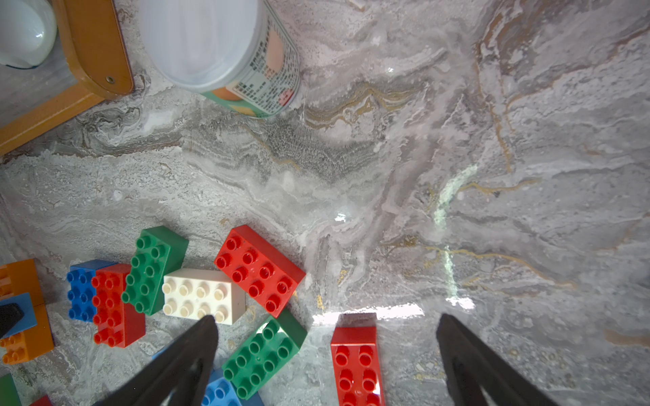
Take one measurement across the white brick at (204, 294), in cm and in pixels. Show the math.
True size ≈ 6.7 cm
Edge pixels: (162, 288), (245, 301)
Size in pixels = √((245 - 162)² + (301 - 288)²) = 84 px
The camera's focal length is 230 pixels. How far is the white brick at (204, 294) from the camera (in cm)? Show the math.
Distance = focal length · true size / size in pixels = 230 · 6.7 / 84 = 18.3 cm
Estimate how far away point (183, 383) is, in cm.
8.0
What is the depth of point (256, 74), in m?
0.127
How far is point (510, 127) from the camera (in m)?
0.144
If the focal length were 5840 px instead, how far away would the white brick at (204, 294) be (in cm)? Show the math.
Distance = focal length · true size / size in pixels = 5840 · 6.7 / 84 = 465.8 cm
